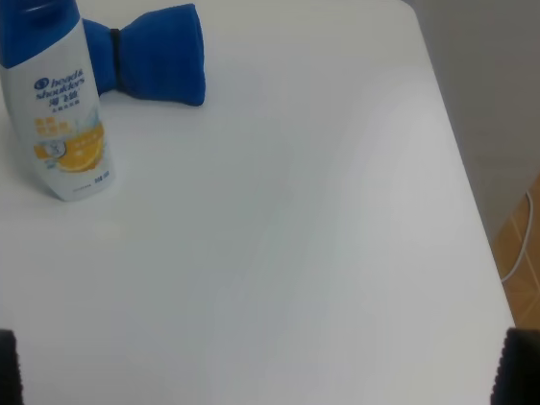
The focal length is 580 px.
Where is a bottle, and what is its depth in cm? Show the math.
Location: (51, 97)
Endpoints: (6, 103), (95, 84)
Span in the image = √((95 − 6)² + (103 − 84)²) = 91 px
Real span ≈ 5.7 cm
Depth = focal length × real span / span in the image = 580 × 5.7 / 91 = 36.3 cm
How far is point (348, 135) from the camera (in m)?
0.509
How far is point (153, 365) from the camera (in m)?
0.375
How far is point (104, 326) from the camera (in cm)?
39.0
